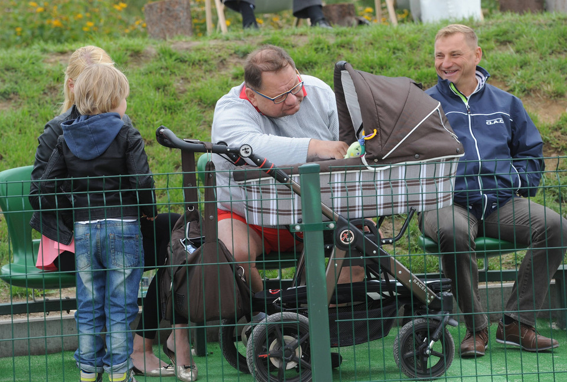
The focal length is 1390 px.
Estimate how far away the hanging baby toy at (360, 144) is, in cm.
678.9
